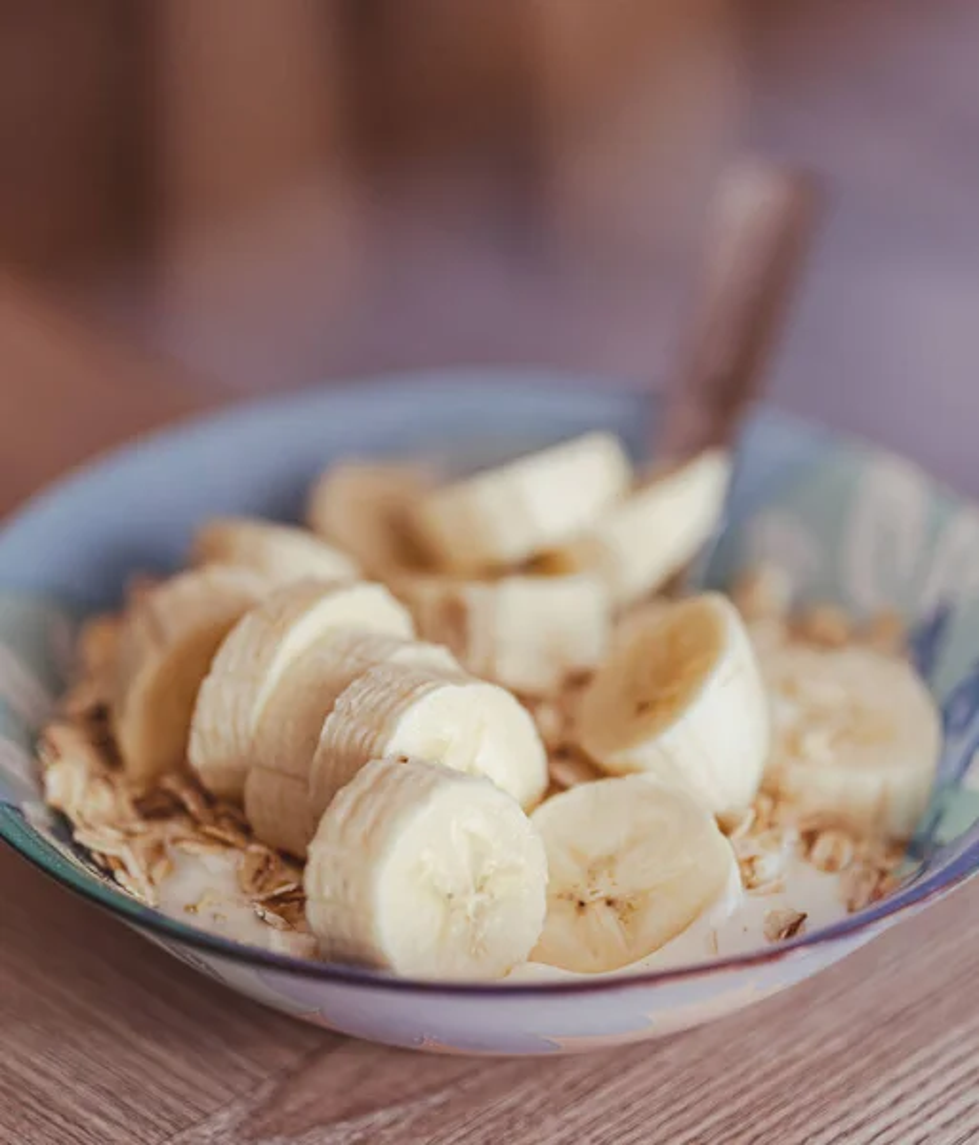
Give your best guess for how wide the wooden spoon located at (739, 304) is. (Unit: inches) 0.7 in.
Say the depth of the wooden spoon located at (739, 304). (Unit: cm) 53.2 cm.
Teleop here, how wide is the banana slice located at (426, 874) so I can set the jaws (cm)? 3.0 cm.
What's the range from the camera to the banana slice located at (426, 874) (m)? 0.363 m.
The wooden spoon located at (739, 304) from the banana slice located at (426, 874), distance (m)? 0.205 m.
